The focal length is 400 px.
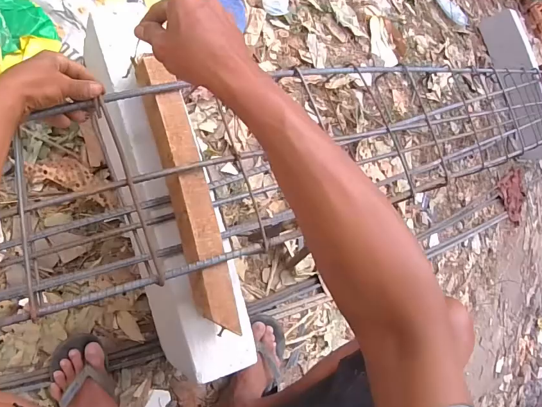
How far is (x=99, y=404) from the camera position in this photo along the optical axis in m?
0.545

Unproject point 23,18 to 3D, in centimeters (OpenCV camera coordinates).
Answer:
(-41.0, -35.1, 54.9)

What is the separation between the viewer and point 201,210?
0.478 metres

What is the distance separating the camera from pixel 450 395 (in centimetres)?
24.1

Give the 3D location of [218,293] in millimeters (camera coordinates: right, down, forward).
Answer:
(-61, 108, 466)

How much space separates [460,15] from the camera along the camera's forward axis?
48.62 inches

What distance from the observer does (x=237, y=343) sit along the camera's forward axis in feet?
1.734

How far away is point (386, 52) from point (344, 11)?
165 mm

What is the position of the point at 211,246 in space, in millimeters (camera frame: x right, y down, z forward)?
(-72, 53, 477)

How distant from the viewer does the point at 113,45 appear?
52.3 centimetres

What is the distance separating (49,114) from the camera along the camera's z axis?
15.45 inches

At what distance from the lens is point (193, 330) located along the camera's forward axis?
20.10 inches

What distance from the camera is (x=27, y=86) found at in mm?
316
